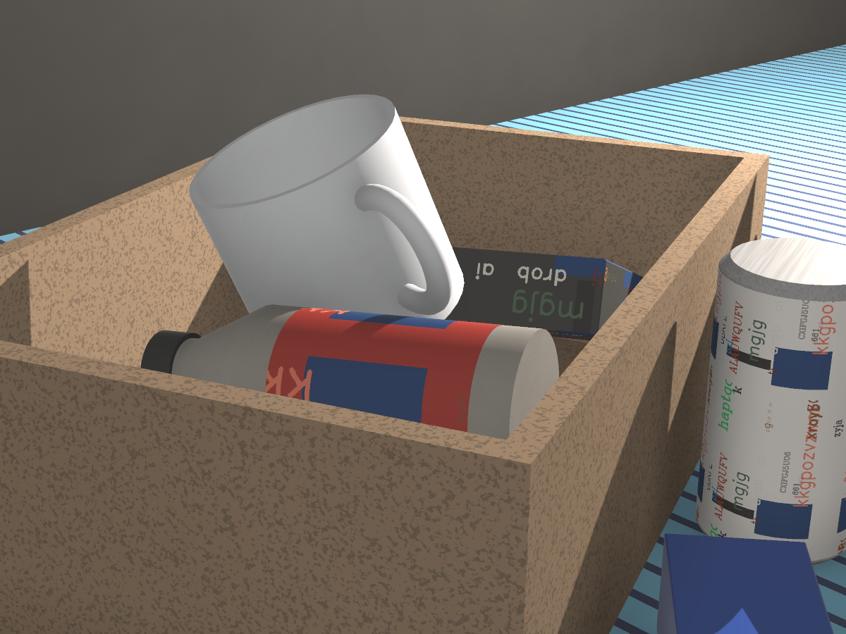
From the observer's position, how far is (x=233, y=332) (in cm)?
49.3

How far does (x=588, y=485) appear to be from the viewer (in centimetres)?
42.5

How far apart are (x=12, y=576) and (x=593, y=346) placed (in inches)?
8.54

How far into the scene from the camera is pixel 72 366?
420mm

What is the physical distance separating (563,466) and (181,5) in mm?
700

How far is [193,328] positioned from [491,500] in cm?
32.5

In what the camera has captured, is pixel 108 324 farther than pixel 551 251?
No

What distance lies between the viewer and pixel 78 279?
56.8 centimetres

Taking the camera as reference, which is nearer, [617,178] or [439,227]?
[439,227]

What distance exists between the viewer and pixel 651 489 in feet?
1.724

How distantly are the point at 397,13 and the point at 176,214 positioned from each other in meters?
0.573

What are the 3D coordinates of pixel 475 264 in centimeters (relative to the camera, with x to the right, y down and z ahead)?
(2.5, -2.5, 63.7)

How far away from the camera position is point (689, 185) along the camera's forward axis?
69.6 centimetres

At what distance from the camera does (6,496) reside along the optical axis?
44.7 cm

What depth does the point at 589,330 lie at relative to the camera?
24.12 inches

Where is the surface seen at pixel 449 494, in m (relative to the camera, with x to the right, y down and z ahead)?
(0.008, 0.051, 0.374)
